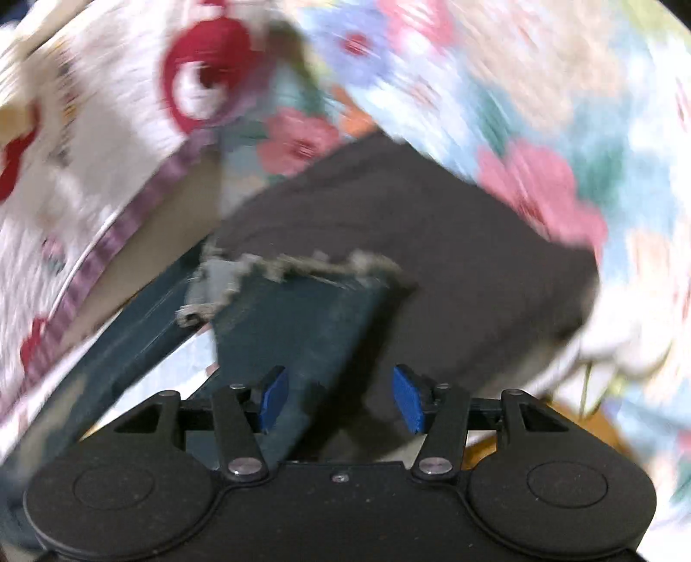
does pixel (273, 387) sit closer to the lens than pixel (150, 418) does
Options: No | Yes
No
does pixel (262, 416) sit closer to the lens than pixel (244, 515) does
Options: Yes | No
No
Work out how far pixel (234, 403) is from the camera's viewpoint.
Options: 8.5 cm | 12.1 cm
8.5 cm
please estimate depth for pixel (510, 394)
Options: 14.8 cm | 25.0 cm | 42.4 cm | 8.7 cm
8.7 cm
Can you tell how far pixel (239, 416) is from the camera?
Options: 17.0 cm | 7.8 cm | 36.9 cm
7.8 cm
